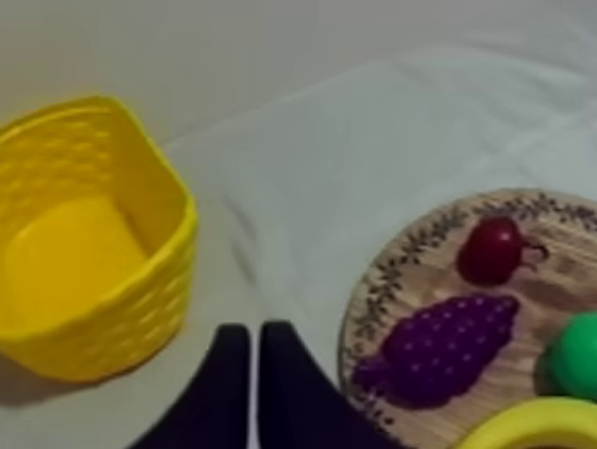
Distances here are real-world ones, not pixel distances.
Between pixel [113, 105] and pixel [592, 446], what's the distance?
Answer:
Approximately 48.4 centimetres.
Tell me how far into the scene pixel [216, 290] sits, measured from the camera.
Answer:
Approximately 56.7 centimetres.
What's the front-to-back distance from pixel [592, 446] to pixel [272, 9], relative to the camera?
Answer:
Approximately 23.5 centimetres.
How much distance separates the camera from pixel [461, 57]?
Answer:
Approximately 75.9 centimetres.
